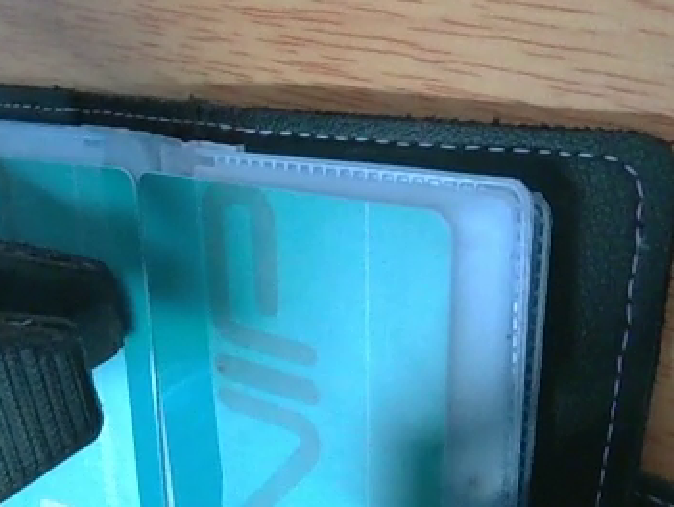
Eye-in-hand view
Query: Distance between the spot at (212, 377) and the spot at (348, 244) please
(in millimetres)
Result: 36
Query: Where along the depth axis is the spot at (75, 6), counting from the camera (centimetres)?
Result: 13.1
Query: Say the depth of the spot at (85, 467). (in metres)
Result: 0.144
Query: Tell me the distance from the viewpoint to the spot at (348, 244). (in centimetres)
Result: 9.7
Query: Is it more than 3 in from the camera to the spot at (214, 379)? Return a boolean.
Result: True
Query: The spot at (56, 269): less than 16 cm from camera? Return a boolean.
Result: True
